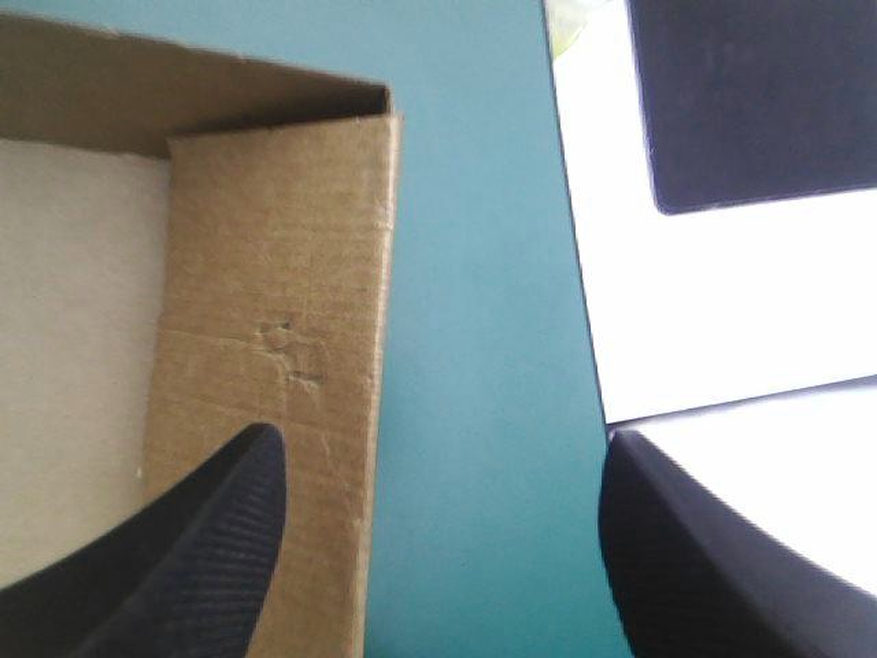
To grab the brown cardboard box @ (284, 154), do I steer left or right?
Left.
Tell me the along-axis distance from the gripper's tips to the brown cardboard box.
110 millimetres.
